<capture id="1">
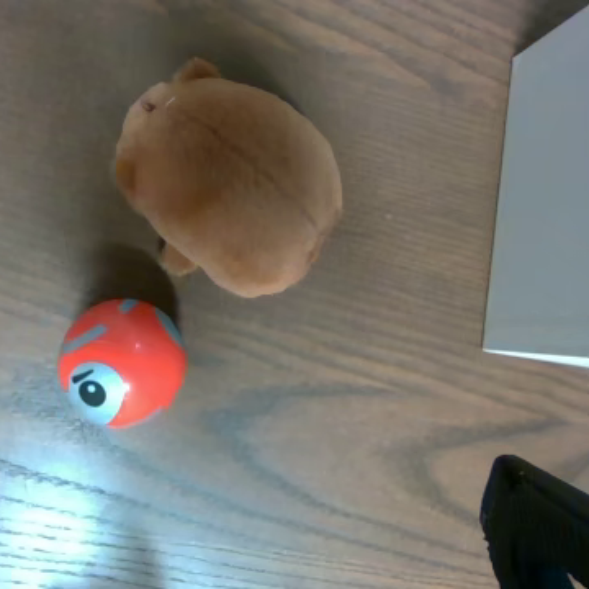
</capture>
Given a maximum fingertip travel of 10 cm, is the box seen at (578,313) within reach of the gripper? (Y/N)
N.

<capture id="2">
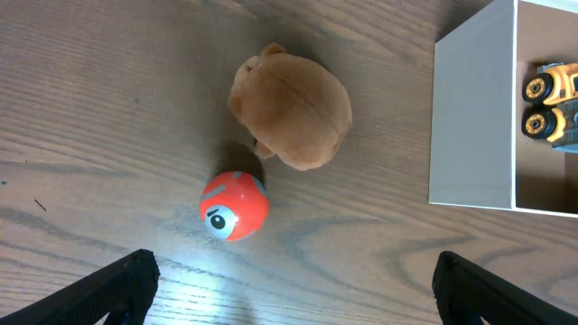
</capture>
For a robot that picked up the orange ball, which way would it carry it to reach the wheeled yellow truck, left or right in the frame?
right

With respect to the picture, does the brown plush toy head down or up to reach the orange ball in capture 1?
down

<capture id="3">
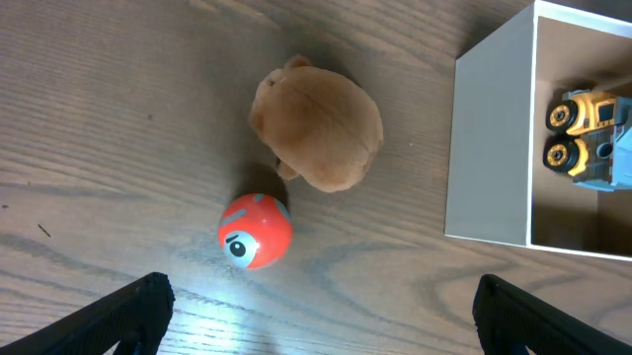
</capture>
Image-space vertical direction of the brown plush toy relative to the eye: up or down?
up

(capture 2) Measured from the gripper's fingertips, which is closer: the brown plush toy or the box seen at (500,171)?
brown plush toy

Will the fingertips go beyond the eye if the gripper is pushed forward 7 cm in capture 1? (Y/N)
N.

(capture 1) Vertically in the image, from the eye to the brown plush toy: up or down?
up

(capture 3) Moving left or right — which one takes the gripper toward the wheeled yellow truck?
right

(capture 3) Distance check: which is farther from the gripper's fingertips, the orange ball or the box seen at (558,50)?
box

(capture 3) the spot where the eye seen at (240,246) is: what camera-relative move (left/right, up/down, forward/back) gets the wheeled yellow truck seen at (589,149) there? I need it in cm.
left by 32.3, down by 7.7, back by 8.3

